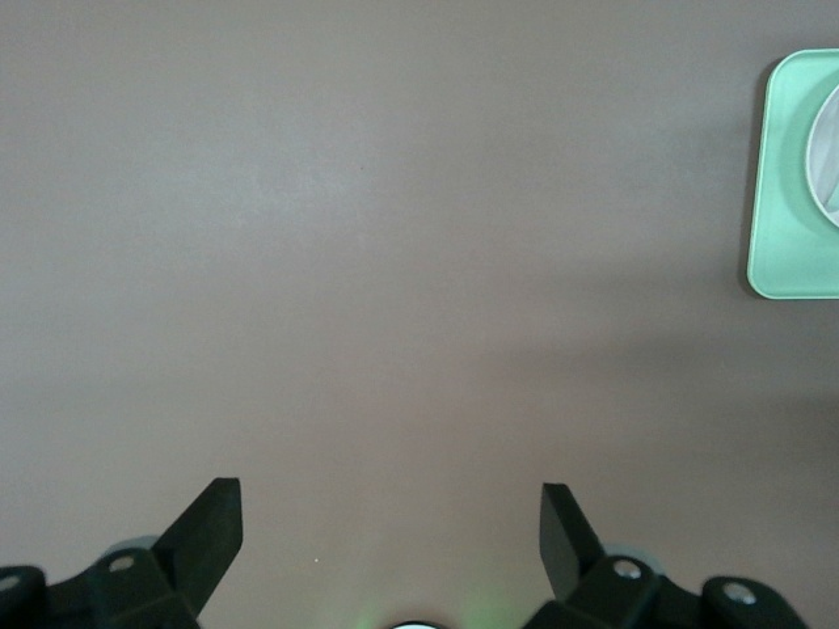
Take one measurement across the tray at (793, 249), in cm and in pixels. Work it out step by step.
Physical size ≈ 26.5 cm
Edge pixels: (793, 54), (793, 298)
Size in the image = 298 − 54 = 244 px
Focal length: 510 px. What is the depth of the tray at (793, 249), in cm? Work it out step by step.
Depth = focal length × physical size / size in the image = 510 × 26.5 / 244 = 55.4 cm
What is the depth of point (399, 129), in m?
0.57
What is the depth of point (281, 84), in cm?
57.0
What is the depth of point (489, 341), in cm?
61.4
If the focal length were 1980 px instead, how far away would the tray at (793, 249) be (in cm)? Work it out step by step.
Depth = focal length × physical size / size in the image = 1980 × 26.5 / 244 = 215.0 cm
